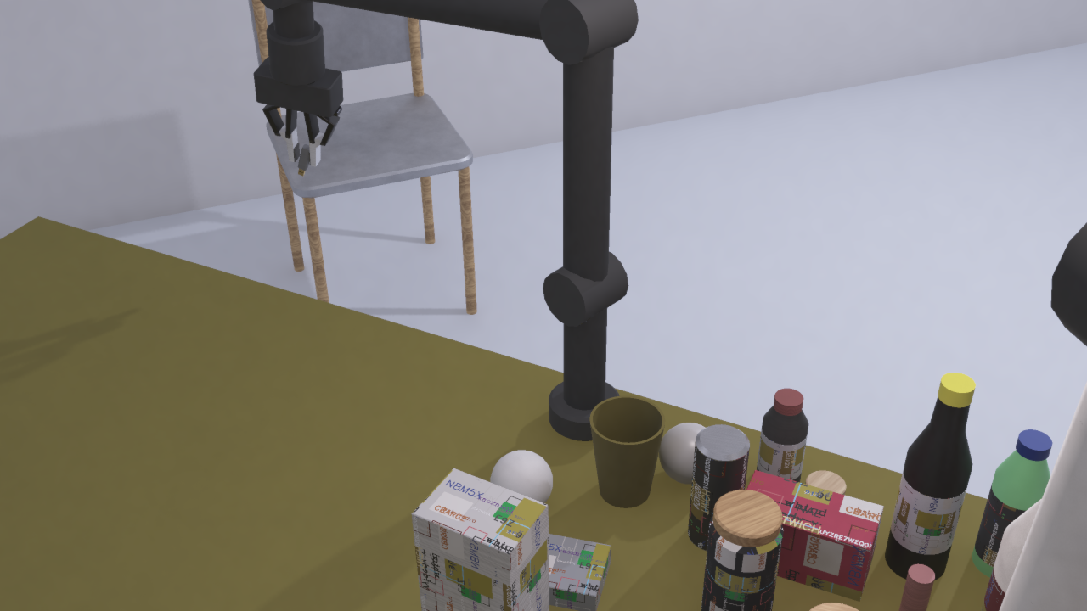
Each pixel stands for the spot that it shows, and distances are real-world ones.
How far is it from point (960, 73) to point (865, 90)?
403mm

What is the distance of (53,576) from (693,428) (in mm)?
678

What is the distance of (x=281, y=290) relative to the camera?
5.284 feet

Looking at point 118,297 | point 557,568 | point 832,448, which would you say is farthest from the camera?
point 832,448

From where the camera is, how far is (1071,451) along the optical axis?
0.66m

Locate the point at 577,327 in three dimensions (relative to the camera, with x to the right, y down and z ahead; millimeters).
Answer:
(37, 24, 1274)

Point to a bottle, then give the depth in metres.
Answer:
(1012, 494), 1.107 metres

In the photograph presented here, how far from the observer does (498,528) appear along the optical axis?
97.4 centimetres

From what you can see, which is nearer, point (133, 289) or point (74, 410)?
point (74, 410)

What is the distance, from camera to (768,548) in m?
1.04

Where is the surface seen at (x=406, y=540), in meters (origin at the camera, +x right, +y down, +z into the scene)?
(-0.143, 0.246, 1.221)

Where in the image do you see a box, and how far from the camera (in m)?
(577, 572), 1.148 m

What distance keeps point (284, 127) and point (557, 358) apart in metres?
1.45

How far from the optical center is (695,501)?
1.18 m

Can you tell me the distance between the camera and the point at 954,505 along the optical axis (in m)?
1.11

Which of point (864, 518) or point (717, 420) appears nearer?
point (864, 518)

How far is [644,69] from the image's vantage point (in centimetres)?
385.3

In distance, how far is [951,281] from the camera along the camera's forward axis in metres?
3.17

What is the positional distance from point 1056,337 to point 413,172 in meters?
1.66
